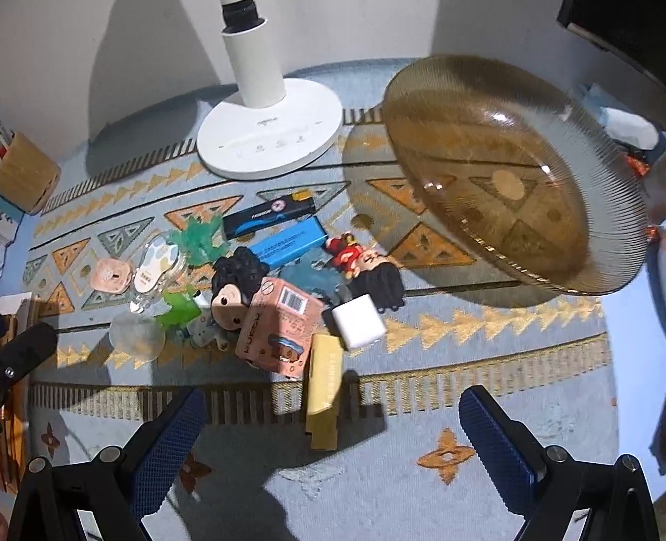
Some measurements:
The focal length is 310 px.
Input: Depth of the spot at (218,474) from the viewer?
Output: 0.183 m
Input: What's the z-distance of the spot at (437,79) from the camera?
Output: 0.257 m
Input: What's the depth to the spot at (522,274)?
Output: 0.157 m
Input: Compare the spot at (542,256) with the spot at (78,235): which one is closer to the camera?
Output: the spot at (542,256)
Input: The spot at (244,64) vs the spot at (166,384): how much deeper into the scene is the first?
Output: 0.032 m
